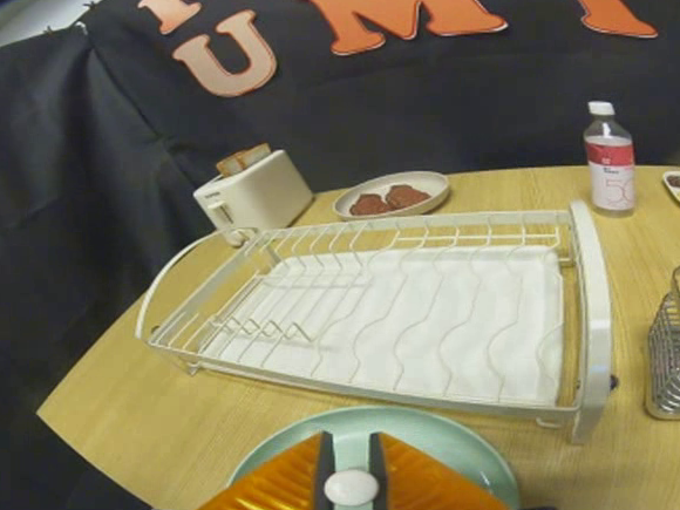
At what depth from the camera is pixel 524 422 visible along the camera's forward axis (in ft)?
0.780

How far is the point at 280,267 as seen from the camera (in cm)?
57.8

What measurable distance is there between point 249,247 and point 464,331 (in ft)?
1.023

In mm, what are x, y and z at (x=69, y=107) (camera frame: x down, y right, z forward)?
(-531, -767, 832)

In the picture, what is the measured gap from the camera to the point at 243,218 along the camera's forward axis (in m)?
0.660

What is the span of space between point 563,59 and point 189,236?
1.096 metres

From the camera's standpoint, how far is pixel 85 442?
0.378m

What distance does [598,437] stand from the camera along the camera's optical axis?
0.199 meters

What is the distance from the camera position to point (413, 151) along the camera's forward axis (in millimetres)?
765

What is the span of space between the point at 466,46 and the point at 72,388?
3.241ft

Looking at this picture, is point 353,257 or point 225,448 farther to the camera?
point 353,257

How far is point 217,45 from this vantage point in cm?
77.6

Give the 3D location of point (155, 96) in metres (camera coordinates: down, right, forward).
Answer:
(-0.559, -0.534, 0.957)

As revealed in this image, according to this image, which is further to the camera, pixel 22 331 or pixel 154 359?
pixel 22 331

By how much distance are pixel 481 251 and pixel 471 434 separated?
0.271 metres

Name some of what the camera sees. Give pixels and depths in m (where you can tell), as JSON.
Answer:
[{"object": "toaster", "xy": [253, 189], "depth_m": 0.649}, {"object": "pale green plate", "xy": [451, 446], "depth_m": 0.224}, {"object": "capped bottle", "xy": [610, 158], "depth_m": 0.363}, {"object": "white wire dish rack", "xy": [388, 317]}]

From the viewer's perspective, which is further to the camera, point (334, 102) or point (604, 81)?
point (334, 102)

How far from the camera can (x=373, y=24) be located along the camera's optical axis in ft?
2.014
